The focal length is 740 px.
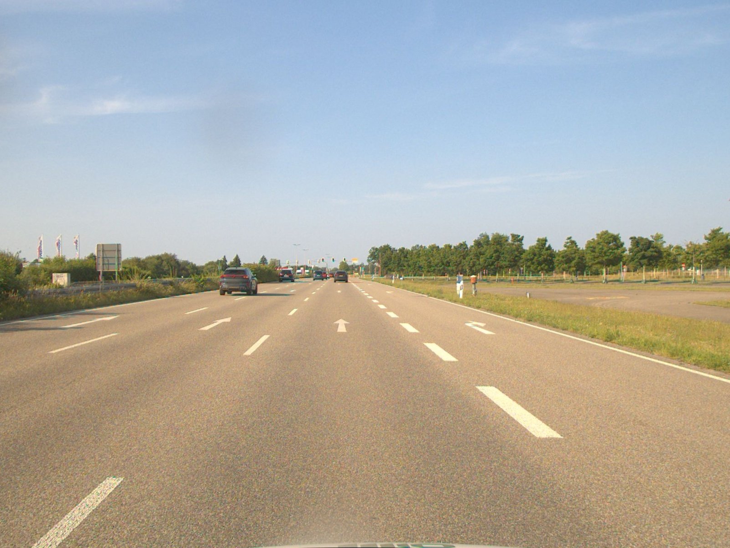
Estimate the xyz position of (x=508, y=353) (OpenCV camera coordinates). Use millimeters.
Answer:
(2724, 1437, 14046)

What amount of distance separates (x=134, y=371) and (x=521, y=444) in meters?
6.57

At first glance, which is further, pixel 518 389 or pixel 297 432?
pixel 518 389

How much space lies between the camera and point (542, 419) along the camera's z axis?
7.71 metres

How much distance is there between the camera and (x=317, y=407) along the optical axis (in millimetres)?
8316

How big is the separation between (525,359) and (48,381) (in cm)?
774

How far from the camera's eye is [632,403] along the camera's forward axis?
863cm

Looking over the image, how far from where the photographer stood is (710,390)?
32.5 feet

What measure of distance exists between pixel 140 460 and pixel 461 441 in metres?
2.79

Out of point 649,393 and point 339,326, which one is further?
point 339,326

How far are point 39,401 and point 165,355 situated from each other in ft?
15.2

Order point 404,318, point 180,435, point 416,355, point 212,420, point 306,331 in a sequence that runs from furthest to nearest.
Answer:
point 404,318 > point 306,331 > point 416,355 > point 212,420 > point 180,435

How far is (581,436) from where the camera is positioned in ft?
22.8

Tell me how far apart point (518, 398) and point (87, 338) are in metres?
10.5

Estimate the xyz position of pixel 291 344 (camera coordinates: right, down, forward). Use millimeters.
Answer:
(-1501, 1378, 15047)

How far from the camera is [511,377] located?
35.2ft

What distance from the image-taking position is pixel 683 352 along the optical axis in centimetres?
1366

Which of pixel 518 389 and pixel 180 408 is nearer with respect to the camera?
pixel 180 408

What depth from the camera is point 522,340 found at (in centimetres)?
1649

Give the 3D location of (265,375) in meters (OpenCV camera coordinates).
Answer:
(-1.44, 1.40, 10.65)

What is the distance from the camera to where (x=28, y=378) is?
1014cm

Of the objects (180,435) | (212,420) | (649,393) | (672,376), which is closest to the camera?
(180,435)

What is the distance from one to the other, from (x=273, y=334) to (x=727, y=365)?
381 inches
